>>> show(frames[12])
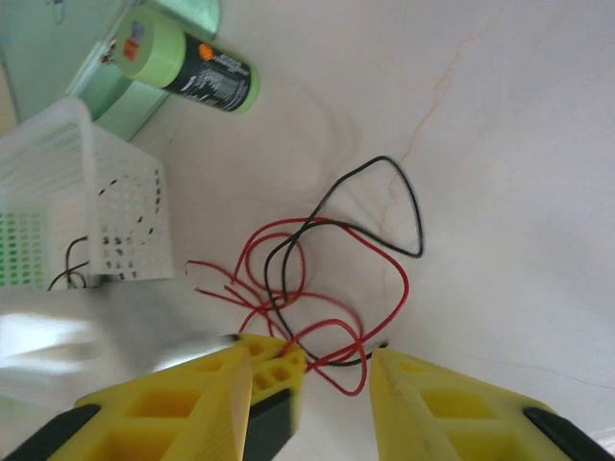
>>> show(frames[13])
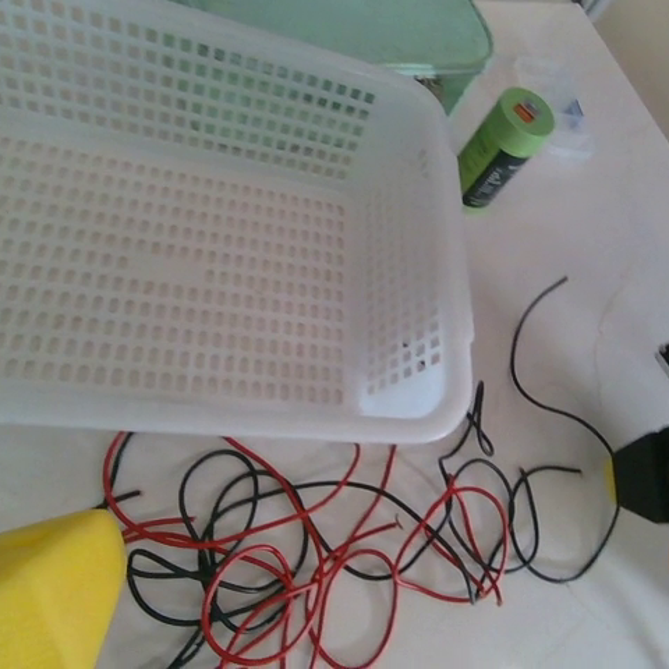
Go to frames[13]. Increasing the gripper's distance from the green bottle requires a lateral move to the left.
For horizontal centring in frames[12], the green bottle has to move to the right.
